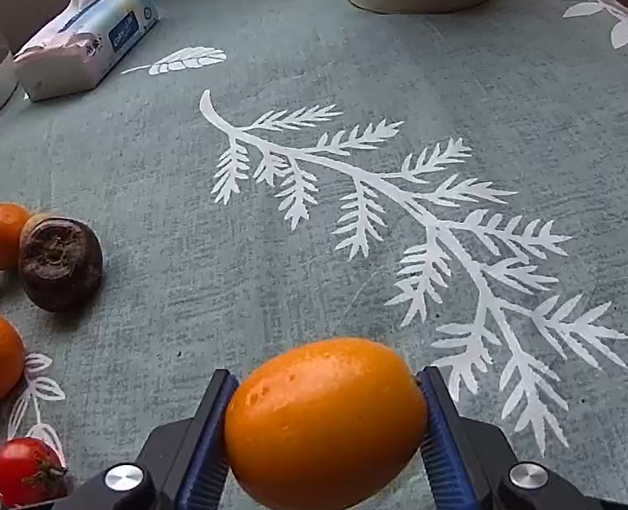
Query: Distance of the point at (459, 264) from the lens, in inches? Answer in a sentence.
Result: The point at (459, 264) sits 7.0 in from the camera.
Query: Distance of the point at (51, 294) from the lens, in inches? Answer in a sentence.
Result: The point at (51, 294) sits 8.0 in from the camera.
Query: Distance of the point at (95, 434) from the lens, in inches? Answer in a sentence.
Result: The point at (95, 434) sits 6.6 in from the camera.
